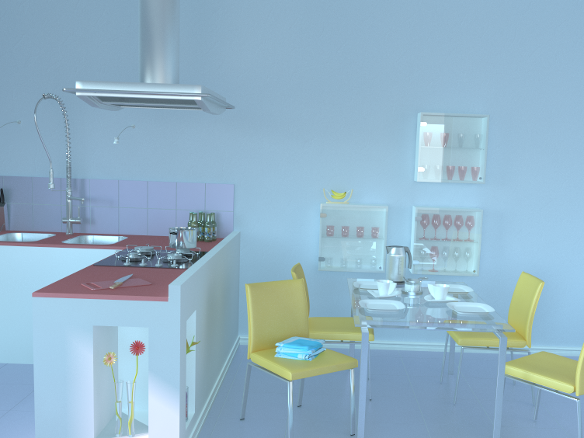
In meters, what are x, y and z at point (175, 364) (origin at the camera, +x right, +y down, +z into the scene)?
(-0.48, 0.60, 2.84)

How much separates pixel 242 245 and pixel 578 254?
233 centimetres

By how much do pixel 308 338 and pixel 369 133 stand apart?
1.79 metres

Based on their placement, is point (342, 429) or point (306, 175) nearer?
point (342, 429)

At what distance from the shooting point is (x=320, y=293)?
4.78 m

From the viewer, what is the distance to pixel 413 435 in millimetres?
3304

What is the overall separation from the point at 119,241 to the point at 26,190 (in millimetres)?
877

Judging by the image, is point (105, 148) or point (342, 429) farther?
point (105, 148)

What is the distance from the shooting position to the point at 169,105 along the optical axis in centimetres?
354

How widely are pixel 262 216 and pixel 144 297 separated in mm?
1998

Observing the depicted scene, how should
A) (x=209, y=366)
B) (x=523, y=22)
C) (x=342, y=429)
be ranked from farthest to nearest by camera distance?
(x=523, y=22)
(x=209, y=366)
(x=342, y=429)

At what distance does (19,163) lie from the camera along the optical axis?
4.80 m

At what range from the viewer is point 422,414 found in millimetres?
3583

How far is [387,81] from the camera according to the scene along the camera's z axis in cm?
462

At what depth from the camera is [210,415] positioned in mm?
3523

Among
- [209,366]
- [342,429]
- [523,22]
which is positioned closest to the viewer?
[342,429]

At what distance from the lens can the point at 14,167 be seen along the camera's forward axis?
15.8 ft

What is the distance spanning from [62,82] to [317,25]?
1742 millimetres

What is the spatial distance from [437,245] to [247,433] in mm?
1930

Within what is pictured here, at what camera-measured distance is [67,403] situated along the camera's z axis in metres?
2.88

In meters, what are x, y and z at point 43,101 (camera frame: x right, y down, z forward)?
(-1.66, -0.78, 4.75)

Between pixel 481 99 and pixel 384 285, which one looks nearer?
pixel 384 285

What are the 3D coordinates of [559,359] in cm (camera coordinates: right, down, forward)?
(133, 70, 332)
